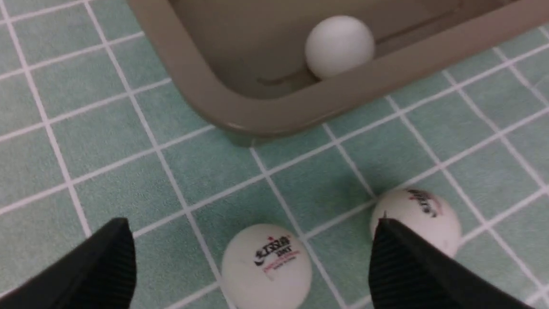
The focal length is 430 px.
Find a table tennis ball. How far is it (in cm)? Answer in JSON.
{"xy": [265, 259], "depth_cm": 17.7}
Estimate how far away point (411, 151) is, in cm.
25.6
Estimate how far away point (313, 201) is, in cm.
23.5
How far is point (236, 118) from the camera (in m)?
0.15
